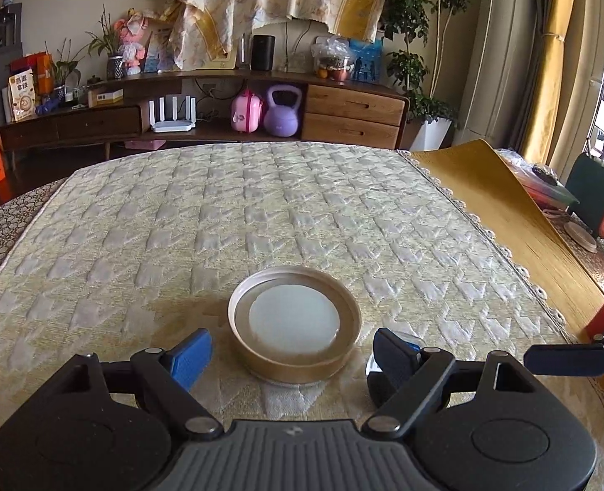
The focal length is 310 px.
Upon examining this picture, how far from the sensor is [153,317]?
18.4 centimetres

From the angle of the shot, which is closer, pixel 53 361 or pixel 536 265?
pixel 53 361

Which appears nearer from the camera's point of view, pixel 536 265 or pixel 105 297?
pixel 105 297

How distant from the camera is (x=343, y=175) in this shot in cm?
39.8

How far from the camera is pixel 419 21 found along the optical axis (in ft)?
3.998

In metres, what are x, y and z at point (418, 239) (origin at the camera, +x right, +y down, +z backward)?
(0.118, -0.007, -0.300)

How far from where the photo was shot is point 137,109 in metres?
1.336

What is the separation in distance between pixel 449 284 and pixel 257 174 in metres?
0.248

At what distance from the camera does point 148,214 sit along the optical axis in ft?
0.907

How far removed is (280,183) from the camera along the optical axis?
35.6cm

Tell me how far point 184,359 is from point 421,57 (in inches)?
72.73

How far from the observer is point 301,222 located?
0.963 feet

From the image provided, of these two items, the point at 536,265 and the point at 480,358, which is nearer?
the point at 480,358

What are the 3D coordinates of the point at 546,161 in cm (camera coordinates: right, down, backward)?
(133.4, -47.3, -125.8)

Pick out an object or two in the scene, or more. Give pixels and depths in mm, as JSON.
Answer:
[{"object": "quilted cloth", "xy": [255, 214], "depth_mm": 297}, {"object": "round gold-rimmed lid", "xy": [294, 325], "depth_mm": 173}, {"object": "yellow mat", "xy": [504, 214], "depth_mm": 394}]

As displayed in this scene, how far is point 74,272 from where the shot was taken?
201mm

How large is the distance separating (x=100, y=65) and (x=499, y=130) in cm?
234.8

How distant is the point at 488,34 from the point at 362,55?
2.475 ft
